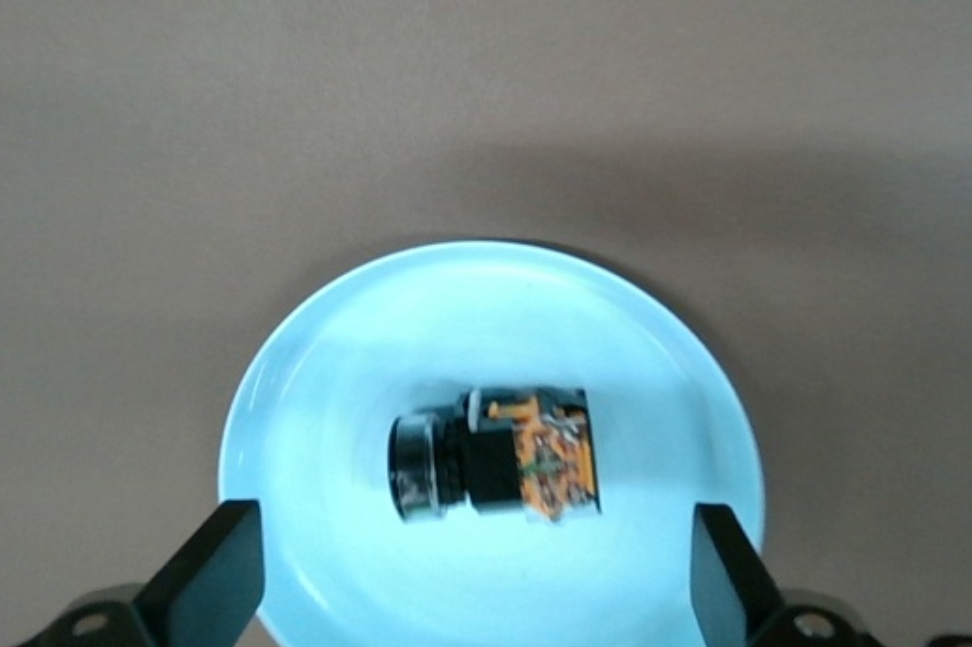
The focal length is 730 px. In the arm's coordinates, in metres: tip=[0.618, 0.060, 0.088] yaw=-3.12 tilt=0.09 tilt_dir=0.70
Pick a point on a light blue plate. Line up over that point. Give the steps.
Light blue plate: pixel (502, 612)
Spot straight below the gripper: (505, 431)
Gap right in the picture ≈ -0.005 m
Gap up in the picture ≈ -0.081 m
Picture right, in the arm's axes = (cos(yaw), sin(yaw)) = (cos(-3.12), sin(-3.12)) = (-1.000, -0.022)
Picture up, in the arm's axes = (-sin(yaw), cos(yaw)) = (0.022, -1.000)
Move = gap right × picture right + gap up × picture up = -0.005 × (-1.000, -0.022) + (-0.081) × (0.022, -1.000) = (0.003, 0.081) m
Target = tip + move = (0.618, 0.060) + (0.003, 0.081) = (0.621, 0.141) m
Distance to move = √(0.003² + 0.081²) = 0.081 m
Lined up before the move (within 0.02 m)? 0.081 ≥ 0.02, so no
